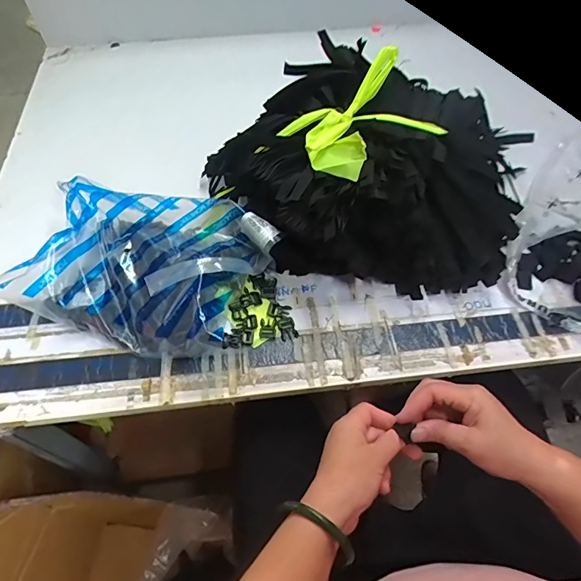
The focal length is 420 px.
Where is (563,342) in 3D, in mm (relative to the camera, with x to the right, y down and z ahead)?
(366, 70, 563)

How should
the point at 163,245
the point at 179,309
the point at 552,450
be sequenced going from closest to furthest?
the point at 552,450
the point at 179,309
the point at 163,245

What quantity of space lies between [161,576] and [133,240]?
0.534m

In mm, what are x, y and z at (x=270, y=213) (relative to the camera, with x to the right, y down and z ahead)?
(-27, -104, 569)

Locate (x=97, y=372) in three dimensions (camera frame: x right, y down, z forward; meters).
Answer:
(-0.247, 0.105, 0.538)

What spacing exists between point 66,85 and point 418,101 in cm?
84.4

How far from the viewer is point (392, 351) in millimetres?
555

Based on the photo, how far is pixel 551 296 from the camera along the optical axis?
1.985 ft

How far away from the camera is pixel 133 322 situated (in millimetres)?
536

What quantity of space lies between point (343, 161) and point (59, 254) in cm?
37.1

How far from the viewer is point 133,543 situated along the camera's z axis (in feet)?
3.662

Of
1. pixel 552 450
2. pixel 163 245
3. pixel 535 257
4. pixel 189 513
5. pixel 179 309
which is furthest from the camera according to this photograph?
pixel 189 513

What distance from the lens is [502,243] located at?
62.3cm

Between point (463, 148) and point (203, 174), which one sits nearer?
point (463, 148)

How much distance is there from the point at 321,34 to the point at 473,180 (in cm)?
36.0

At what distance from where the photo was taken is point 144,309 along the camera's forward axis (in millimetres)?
525

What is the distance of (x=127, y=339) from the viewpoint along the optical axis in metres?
0.546

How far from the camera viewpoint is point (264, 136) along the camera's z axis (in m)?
0.601

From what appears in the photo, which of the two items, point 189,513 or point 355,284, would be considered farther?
point 189,513

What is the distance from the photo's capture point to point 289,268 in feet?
2.021

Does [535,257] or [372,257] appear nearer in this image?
[372,257]

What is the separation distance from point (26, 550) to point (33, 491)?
18.4 centimetres

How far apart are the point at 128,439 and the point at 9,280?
661 mm
